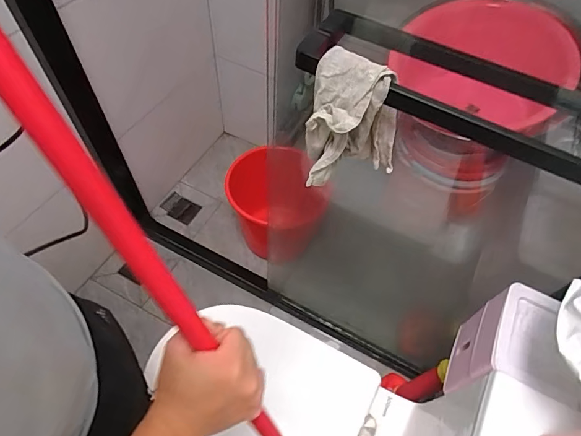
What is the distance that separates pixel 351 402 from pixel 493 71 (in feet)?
2.21

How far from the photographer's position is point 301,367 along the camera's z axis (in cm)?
85.6

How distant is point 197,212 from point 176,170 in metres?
0.46

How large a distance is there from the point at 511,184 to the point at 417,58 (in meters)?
0.76

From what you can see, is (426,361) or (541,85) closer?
(541,85)

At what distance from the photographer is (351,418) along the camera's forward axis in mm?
798

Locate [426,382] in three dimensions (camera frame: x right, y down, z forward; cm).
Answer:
(36.7, 44.1, 102.8)

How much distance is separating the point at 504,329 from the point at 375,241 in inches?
21.97

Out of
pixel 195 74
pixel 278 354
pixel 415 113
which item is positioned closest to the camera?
pixel 415 113

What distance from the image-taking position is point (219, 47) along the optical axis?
1502 mm

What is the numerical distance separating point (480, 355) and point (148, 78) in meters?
1.79

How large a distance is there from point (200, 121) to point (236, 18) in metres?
0.54

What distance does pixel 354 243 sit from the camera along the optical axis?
3.923 ft

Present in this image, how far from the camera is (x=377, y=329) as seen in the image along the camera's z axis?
1.27 metres

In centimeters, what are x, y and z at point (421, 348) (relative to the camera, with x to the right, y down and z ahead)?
(41.0, 40.6, 119.4)

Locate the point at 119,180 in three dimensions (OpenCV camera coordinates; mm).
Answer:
(-586, -129, 1362)

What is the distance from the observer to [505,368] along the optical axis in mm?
560

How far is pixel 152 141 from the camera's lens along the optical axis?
194.9 cm

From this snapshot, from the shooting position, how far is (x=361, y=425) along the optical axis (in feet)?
2.60

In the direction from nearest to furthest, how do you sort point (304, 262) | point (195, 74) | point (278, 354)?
1. point (278, 354)
2. point (304, 262)
3. point (195, 74)

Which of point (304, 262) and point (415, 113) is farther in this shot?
point (304, 262)

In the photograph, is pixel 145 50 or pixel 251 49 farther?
pixel 145 50

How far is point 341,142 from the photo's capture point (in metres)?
0.50
